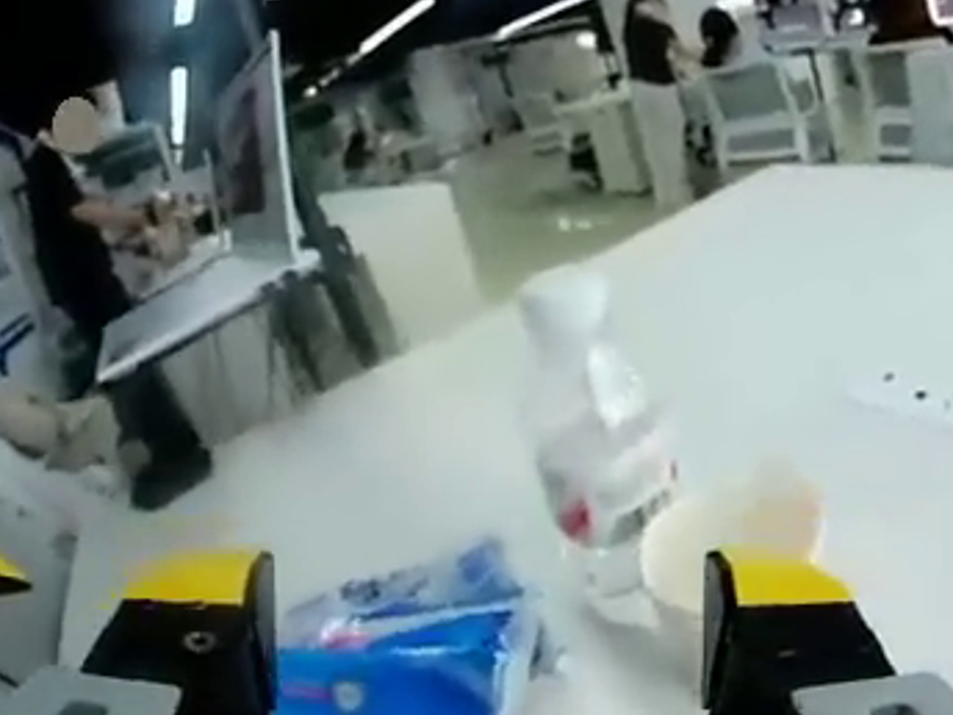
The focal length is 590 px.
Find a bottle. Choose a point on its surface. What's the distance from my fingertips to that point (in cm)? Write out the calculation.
Where the fingertips would meet: pixel (527, 530), depth ≈ 12.8 cm
Bottle: pixel (605, 464), depth ≈ 21.4 cm
Ahead = object depth − fingertip depth = 21.4 − 12.8 = 8.6 cm
Right of the fingertips ≈ 3.7 cm
Down from the fingertips ≈ 1.1 cm
Straight-line distance = √(ahead² + right² + down²) = √(8.6² + 3.7² + 1.1²) = 9.4 cm
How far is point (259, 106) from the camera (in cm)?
61.8
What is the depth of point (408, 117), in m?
5.072
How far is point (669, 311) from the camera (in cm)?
57.4
